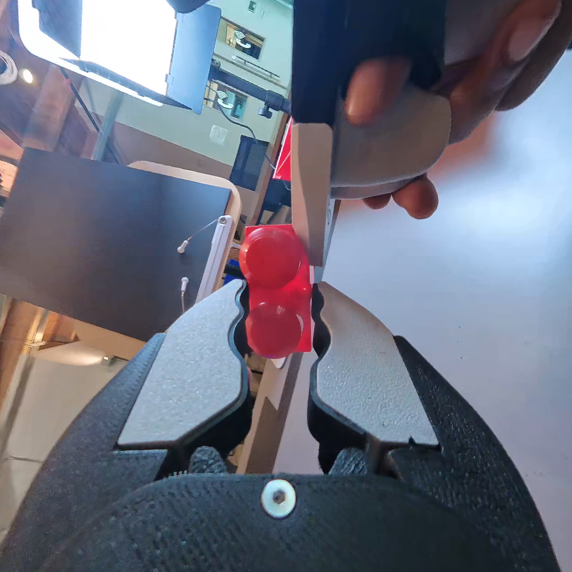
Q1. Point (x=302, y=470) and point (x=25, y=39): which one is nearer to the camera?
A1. point (x=302, y=470)

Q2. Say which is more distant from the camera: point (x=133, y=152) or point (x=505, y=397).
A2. point (x=133, y=152)

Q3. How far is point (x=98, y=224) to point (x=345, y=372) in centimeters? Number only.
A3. 57.4

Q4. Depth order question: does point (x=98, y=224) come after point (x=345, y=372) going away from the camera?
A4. Yes

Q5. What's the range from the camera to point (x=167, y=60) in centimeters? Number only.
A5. 58.9

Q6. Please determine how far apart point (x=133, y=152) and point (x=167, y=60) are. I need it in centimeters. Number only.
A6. 484.6

